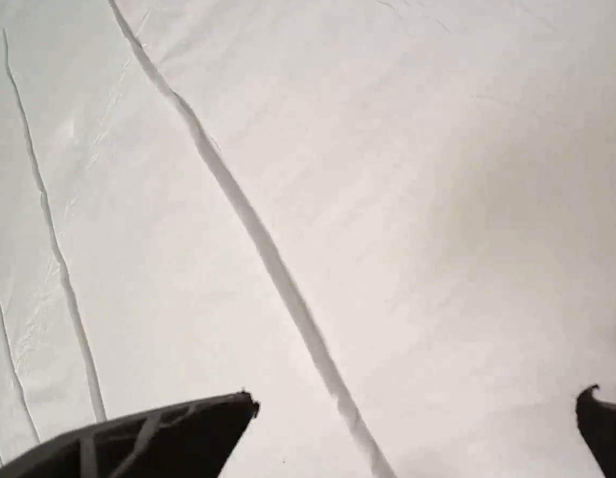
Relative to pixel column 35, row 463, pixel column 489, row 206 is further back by 9 cm.
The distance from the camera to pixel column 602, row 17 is 14 cm.
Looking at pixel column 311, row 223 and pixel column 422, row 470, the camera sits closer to pixel column 422, row 470.
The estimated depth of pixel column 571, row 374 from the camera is 14 cm.
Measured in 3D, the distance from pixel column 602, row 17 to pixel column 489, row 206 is 7 cm.
